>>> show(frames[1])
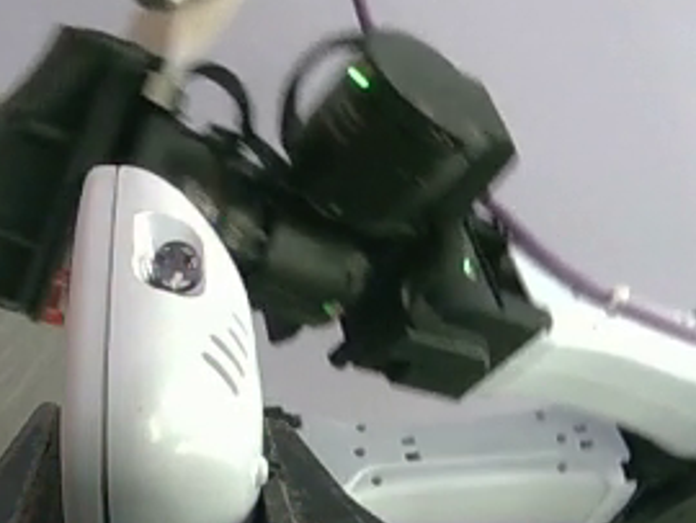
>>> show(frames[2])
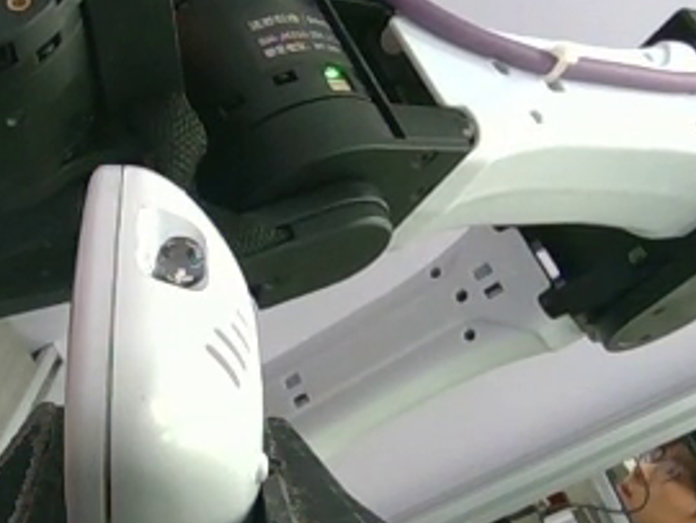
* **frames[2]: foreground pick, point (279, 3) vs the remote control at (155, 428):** remote control at (155, 428)
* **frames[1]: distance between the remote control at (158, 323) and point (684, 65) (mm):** 796
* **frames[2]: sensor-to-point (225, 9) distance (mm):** 262
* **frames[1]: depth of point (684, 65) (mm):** 822
